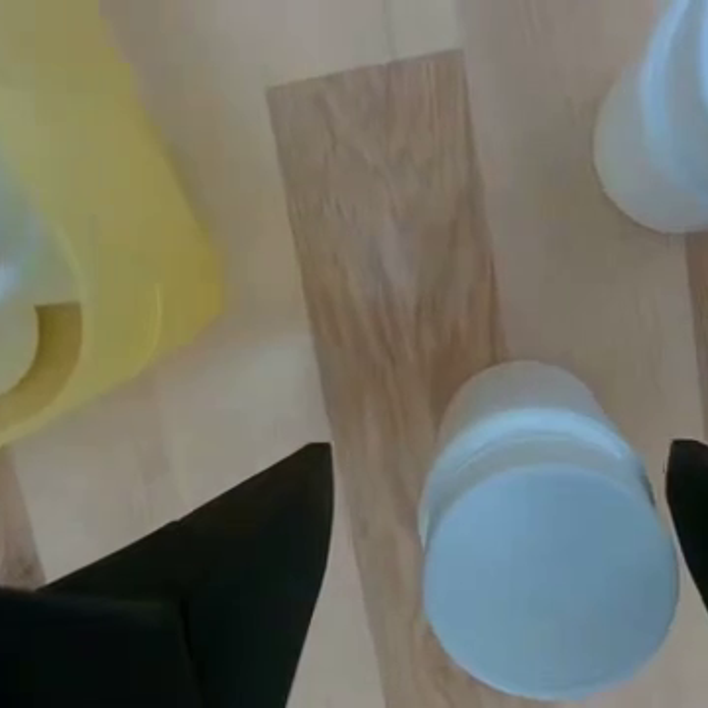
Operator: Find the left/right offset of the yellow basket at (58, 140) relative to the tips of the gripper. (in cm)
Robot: left by 7.2 cm
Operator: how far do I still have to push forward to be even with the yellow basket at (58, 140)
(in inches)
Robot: about 0.4 in
